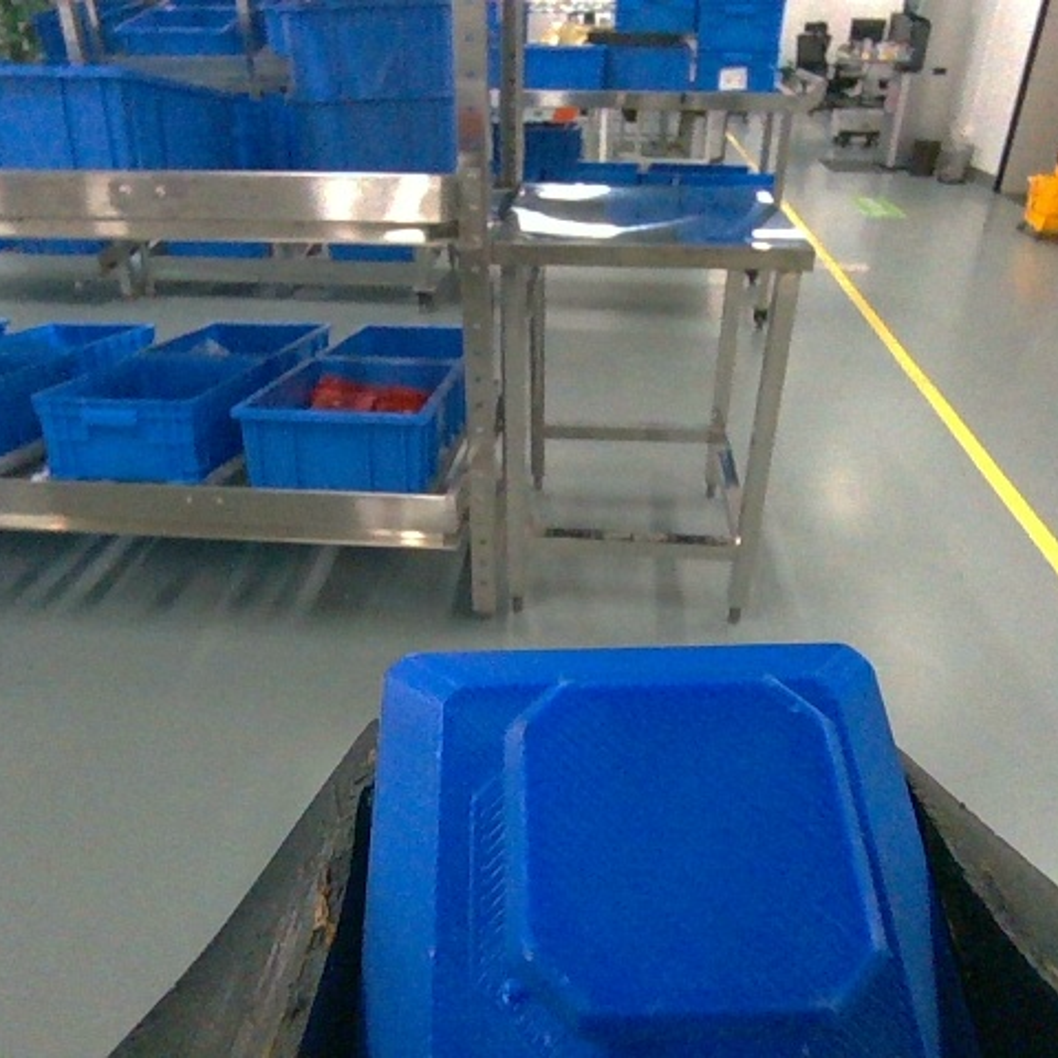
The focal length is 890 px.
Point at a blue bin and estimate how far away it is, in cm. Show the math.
Position in the image: (642, 849)
Opposite edges: (371, 851), (922, 851)
Span in pixels = 922 - 371 = 551 px
Actual span ≈ 4.5 cm
Depth = focal length * actual span / span in pixels = 890 * 4.5 / 551 = 7.3 cm
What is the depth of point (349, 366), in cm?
200.1
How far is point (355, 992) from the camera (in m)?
0.068
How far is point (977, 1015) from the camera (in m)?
0.069
